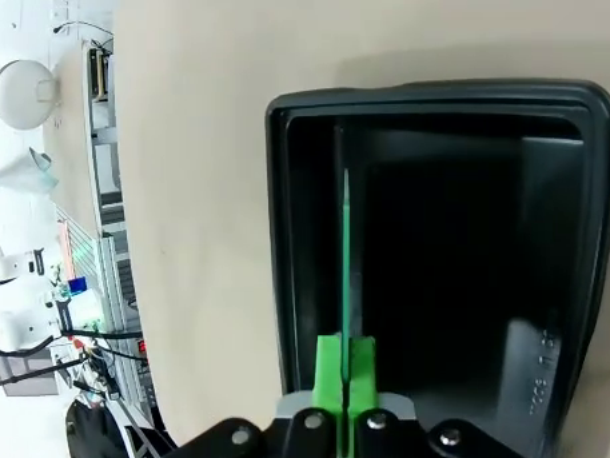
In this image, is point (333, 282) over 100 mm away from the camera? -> yes
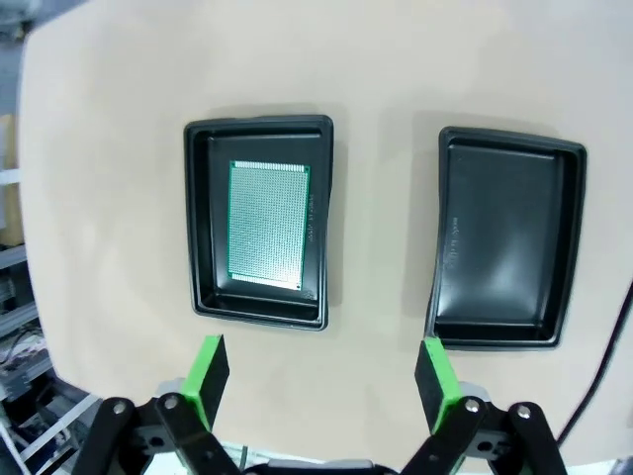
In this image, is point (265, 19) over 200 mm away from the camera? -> yes
